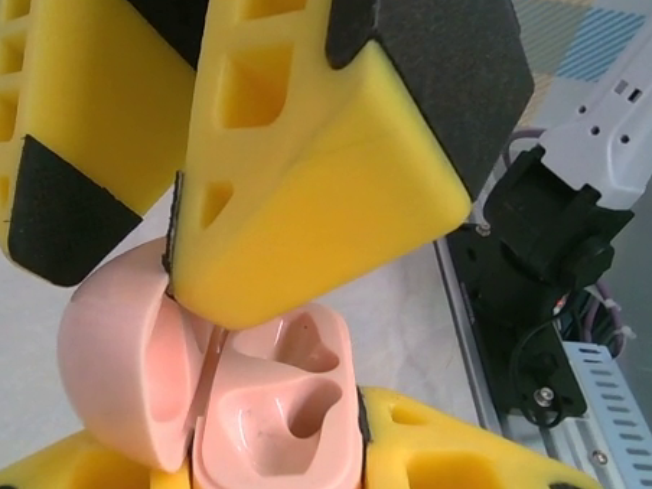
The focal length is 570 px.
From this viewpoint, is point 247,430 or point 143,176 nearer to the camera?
point 247,430

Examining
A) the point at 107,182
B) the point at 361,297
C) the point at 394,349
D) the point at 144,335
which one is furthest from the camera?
the point at 361,297

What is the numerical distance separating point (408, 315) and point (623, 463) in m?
0.179

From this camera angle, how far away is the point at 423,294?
50.2 centimetres

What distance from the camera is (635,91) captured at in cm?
35.8

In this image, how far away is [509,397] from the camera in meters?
0.438

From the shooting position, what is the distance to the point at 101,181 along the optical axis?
0.347 ft

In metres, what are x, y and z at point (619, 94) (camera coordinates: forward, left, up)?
(0.363, -0.183, 0.094)

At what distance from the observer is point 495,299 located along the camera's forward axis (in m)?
0.473

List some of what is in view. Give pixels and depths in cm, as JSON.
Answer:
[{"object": "charging case", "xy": [273, 442], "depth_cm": 6.8}]

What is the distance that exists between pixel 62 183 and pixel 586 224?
361 mm

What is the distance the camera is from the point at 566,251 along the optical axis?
15.79 inches

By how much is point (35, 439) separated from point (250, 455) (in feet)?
1.119

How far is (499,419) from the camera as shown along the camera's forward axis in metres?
0.432

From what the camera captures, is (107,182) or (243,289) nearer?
(243,289)

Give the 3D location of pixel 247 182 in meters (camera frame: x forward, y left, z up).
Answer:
(0.063, 0.009, 0.007)

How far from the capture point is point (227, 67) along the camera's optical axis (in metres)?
0.068
